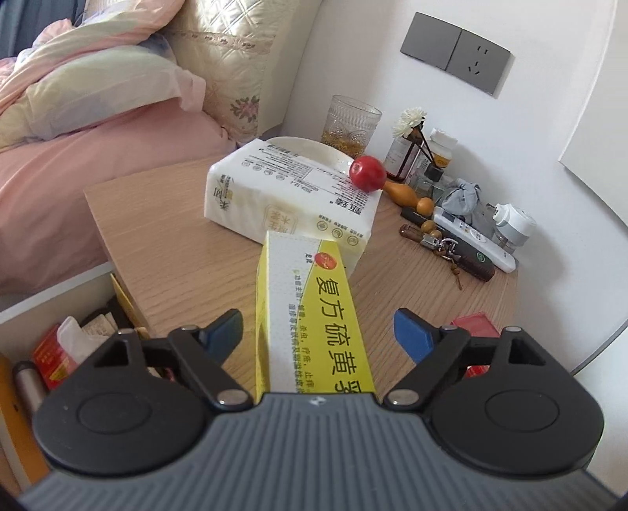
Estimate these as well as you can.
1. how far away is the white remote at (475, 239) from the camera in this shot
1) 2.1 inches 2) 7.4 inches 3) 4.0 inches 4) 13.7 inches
4) 13.7 inches
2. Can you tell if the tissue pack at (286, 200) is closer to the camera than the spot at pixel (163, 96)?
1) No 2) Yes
2) Yes
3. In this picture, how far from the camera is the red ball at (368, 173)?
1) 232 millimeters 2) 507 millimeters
1) 232 millimeters
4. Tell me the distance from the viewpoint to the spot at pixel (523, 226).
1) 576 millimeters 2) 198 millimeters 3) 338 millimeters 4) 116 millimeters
3) 338 millimeters
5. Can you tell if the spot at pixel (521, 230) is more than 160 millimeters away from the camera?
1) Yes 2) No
1) Yes
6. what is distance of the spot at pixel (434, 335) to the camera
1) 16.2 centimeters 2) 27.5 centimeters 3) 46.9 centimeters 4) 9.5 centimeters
4) 9.5 centimeters
